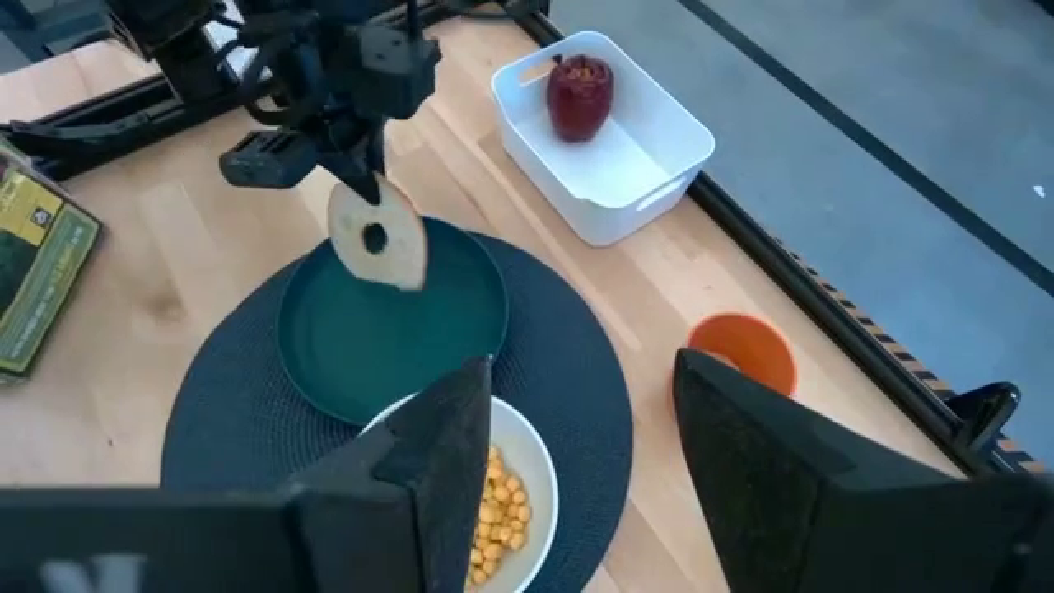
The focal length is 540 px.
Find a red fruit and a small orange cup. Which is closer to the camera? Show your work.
Red fruit: at (580, 91), depth ≈ 51.9 cm
Small orange cup: at (733, 336), depth ≈ 41.2 cm
Comparison: 41.2 < 51.9
Closer: small orange cup
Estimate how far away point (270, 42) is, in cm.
32.0
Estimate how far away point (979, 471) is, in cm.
42.6
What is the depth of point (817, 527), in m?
0.062
